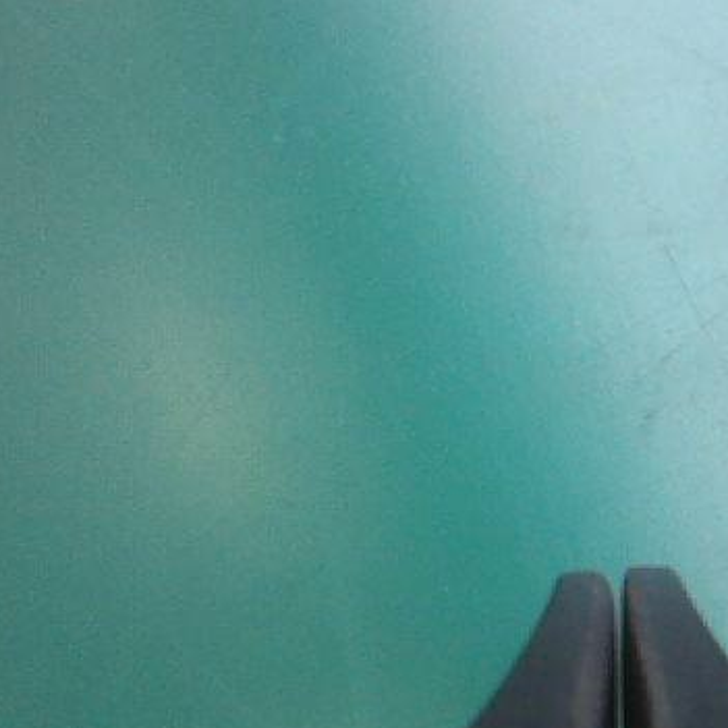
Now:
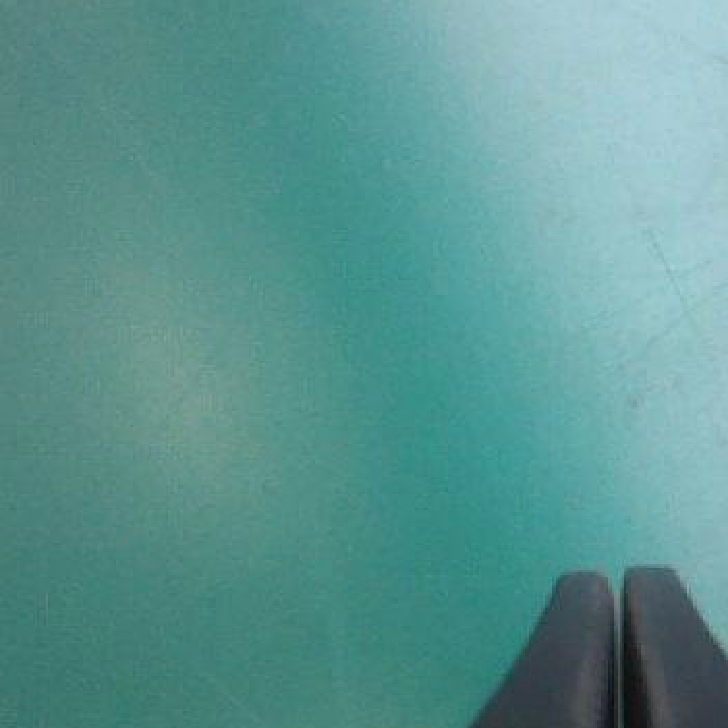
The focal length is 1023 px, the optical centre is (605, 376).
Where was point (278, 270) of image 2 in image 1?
[294, 283]
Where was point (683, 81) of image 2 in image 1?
[698, 97]
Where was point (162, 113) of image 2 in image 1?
[180, 126]
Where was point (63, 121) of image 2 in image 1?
[80, 134]
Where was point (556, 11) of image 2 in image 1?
[572, 27]
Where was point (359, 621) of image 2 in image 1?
[373, 634]
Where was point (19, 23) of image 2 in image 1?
[38, 38]
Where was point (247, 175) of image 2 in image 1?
[264, 188]
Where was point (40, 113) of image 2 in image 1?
[58, 126]
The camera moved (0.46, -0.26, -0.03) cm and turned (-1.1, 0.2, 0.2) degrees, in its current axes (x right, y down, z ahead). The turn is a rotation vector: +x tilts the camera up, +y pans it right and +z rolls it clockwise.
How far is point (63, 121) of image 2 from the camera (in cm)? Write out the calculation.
Same point in image 1: (80, 134)
Lens distortion: small
Corrected for the turn = (80, 134) rotated by (1.1, -0.2, -0.2) degrees = (72, 115)
Disparity in x = 72 − 63 = 9 px, too small to triangulate
Estimated depth ≈ 44.0 cm
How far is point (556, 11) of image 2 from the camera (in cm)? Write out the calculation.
Same point in image 1: (572, 27)
Lens distortion: small
Corrected for the turn = (572, 27) rotated by (1.1, -0.2, -0.2) degrees = (567, 5)
Disparity in x = 567 − 556 = 11 px
Pixels from centre = 567 − 605 = -38 px
Depth = (focal length × move right − pixels from centre × move ahead) / disparity = (1023 × 0.46 − (-38) × (-0.03)) / 11 = (470.58 − 1.14) / 11 = 469.44 / 11 = 42.7 cm
